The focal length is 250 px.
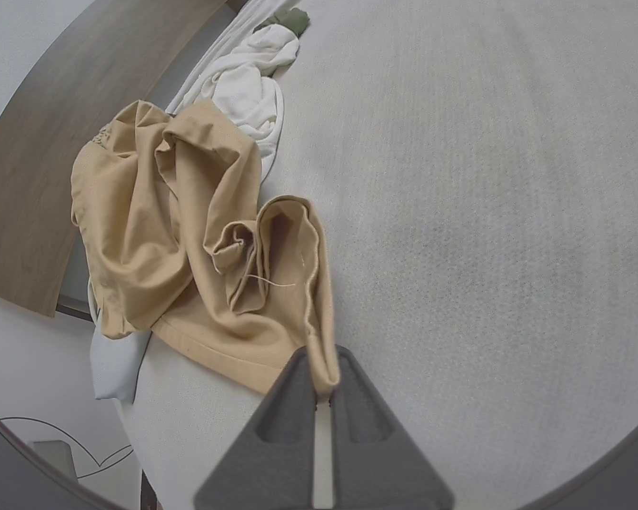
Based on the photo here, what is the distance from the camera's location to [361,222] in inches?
4.78

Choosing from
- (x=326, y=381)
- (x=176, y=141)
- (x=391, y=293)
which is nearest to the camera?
(x=326, y=381)

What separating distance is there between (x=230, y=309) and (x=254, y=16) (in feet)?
2.31

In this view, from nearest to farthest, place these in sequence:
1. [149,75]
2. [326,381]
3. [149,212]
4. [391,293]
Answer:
1. [326,381]
2. [391,293]
3. [149,212]
4. [149,75]

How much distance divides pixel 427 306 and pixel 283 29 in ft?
1.11

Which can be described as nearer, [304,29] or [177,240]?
[177,240]

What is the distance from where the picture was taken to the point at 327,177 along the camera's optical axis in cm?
14.3

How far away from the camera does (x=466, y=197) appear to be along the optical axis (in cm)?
9.2

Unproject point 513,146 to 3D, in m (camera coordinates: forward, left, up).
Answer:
(0.081, -0.084, 0.043)

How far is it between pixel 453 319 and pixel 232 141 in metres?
0.14

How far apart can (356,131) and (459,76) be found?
0.07 m

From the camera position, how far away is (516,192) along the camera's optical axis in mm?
79

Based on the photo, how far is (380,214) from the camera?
11.6 centimetres

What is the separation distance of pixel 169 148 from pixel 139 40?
90.1 centimetres

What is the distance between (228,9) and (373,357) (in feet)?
4.63

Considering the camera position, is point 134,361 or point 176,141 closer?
point 176,141

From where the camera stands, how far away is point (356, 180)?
0.13 m

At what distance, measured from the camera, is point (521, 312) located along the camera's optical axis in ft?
0.23

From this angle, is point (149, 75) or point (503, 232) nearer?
point (503, 232)

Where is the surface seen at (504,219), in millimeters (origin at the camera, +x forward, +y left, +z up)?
(80, -72, 12)

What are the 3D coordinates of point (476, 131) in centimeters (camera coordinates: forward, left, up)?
(9.2, -7.4, 5.5)

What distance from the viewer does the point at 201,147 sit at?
12.7cm

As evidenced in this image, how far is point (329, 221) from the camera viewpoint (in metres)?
0.13
